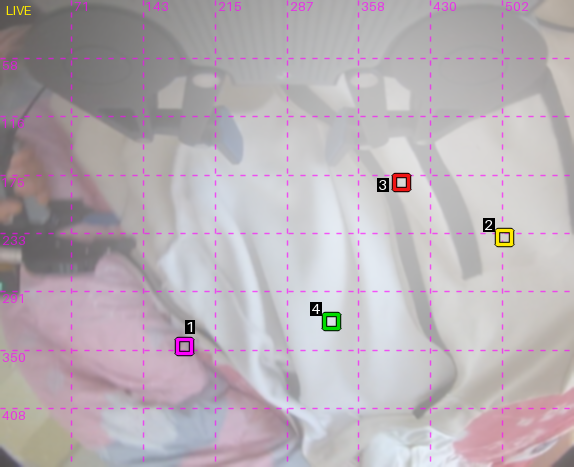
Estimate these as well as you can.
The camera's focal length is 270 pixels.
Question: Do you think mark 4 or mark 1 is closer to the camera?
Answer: Mark 4

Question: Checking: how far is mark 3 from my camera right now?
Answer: About 144 millimetres

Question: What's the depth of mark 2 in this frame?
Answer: About 136 millimetres

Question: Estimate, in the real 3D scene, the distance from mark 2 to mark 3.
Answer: About 88 millimetres

